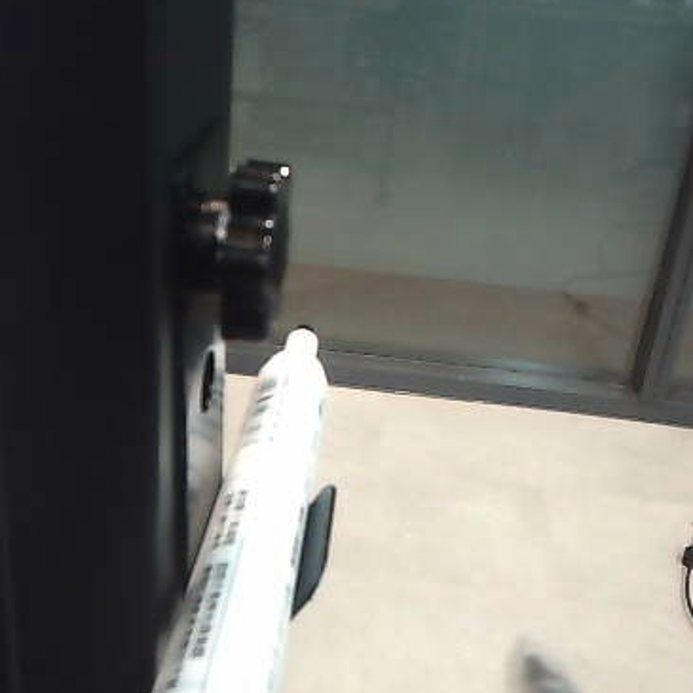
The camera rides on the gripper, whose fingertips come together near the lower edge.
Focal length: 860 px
> Along the direction of approach, how far does the black knob located at (238, 245) lie ahead of the tips?
Options: 3.8 cm | 2.5 cm
2.5 cm
